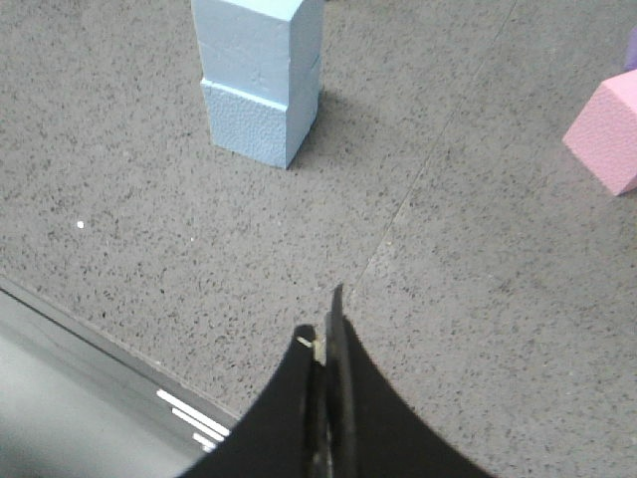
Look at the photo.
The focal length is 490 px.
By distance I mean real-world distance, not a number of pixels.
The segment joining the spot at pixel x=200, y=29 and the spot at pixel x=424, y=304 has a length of twenty-one centimetres.
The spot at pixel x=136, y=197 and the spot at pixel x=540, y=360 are twenty-eight centimetres apart.
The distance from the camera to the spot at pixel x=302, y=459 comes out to six centimetres.
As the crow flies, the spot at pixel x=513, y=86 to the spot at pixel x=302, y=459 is forty-two centimetres.
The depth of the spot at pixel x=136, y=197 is thirty-four centimetres.
